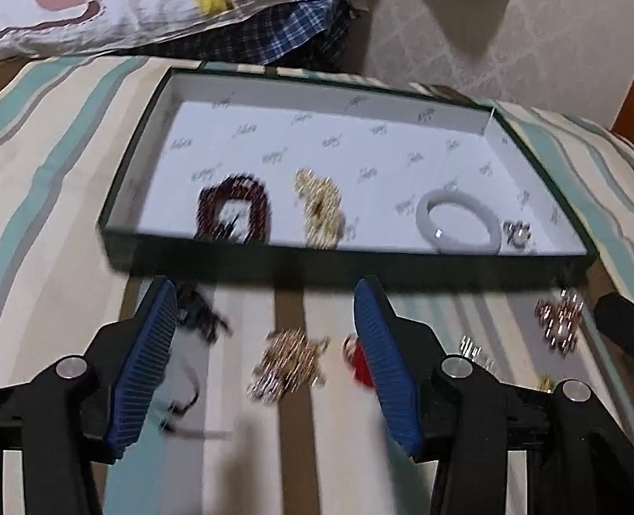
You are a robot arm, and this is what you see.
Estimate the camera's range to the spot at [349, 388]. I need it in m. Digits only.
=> 0.203
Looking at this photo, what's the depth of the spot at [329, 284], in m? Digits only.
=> 0.240
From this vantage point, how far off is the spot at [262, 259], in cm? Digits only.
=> 21.8
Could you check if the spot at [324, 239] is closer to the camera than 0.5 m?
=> Yes
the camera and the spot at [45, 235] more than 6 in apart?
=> Yes
